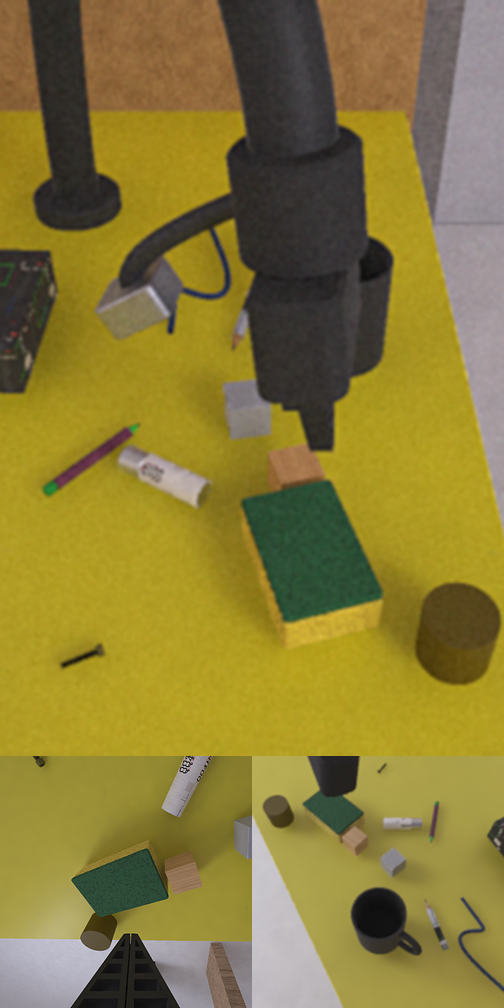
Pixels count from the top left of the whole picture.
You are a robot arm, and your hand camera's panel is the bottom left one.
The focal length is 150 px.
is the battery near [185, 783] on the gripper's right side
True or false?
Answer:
true
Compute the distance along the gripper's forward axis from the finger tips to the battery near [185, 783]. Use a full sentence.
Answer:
Depth-wise, along the approach, the battery near [185, 783] lies in front of the fingers by 0.060 m.
